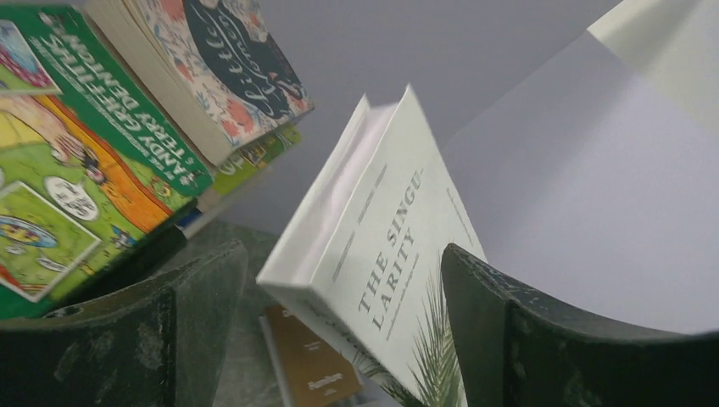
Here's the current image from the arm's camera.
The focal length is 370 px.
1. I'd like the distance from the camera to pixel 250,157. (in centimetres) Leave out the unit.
34.0
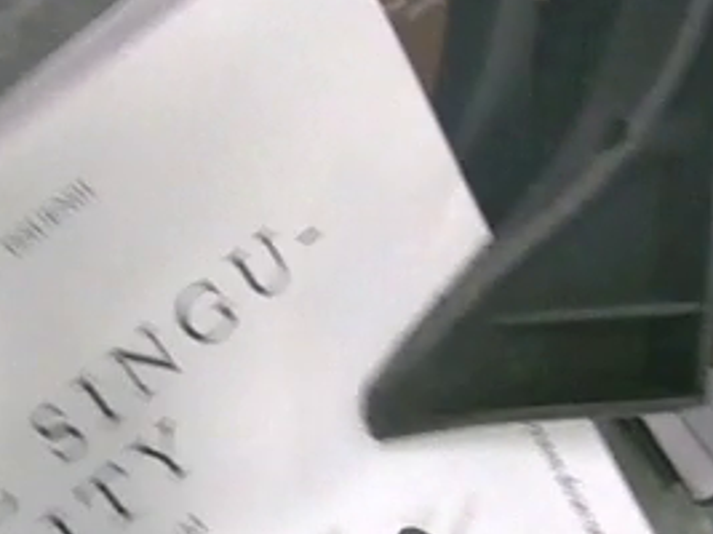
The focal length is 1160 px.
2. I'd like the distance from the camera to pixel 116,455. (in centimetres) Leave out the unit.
23.1
